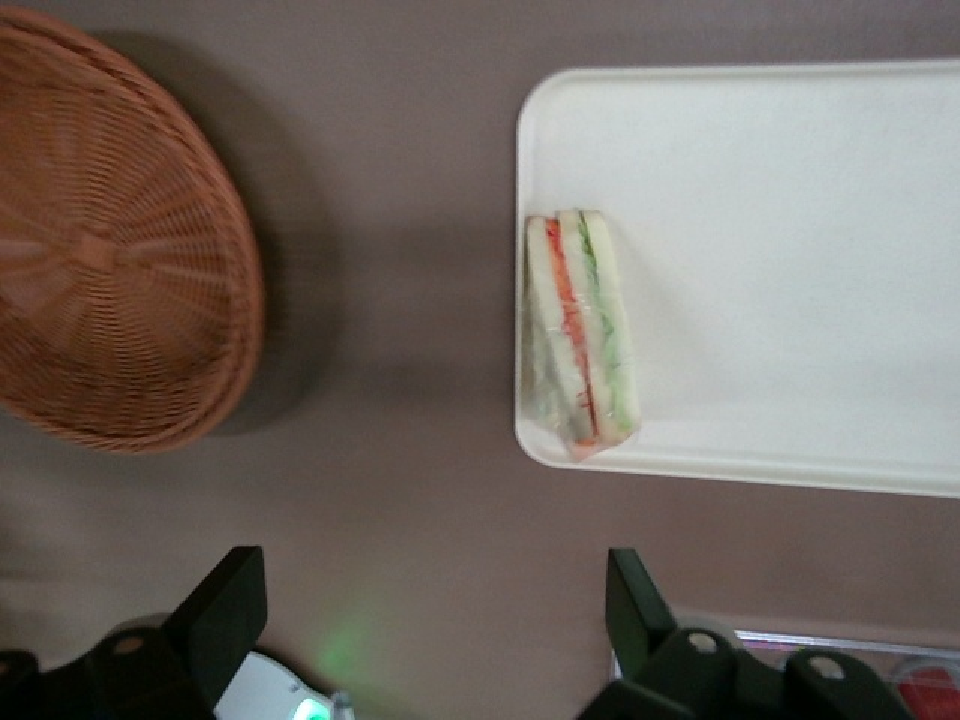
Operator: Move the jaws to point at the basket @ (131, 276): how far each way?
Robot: 0.244 m left and 0.075 m up, then it's aligned.
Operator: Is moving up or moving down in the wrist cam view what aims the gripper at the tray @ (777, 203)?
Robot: Direction: up.
